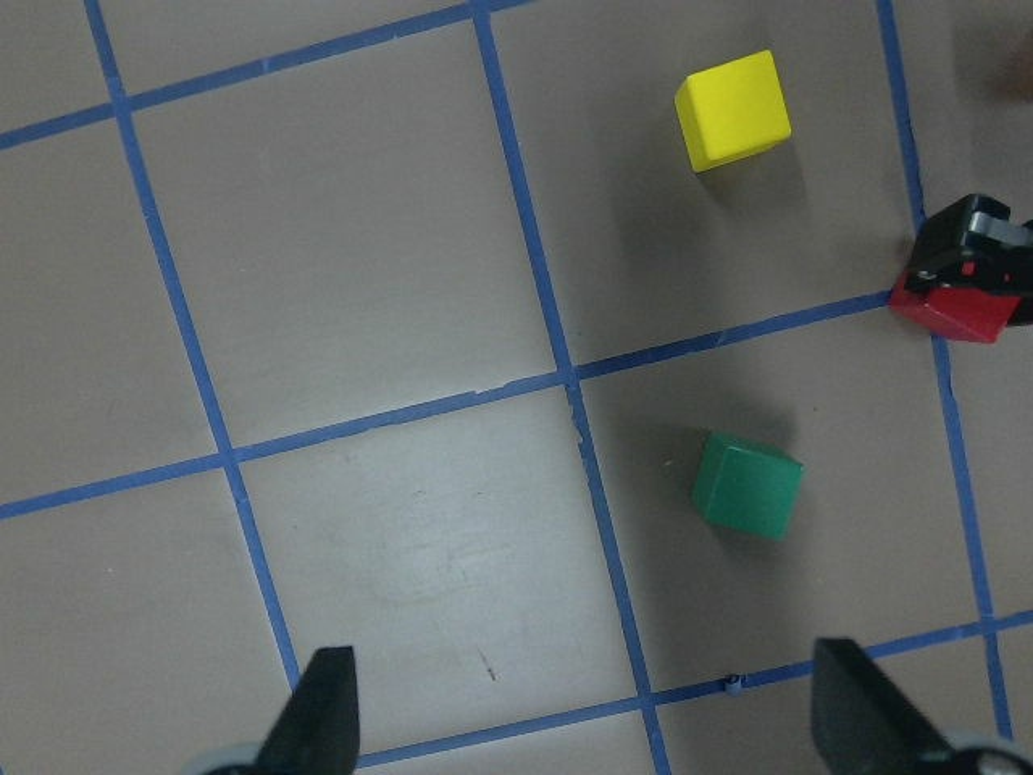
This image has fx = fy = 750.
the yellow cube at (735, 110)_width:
0.06 m
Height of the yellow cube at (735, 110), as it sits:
0.05 m
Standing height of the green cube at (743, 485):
0.05 m
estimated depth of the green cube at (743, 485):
0.46 m
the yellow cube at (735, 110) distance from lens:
0.42 m
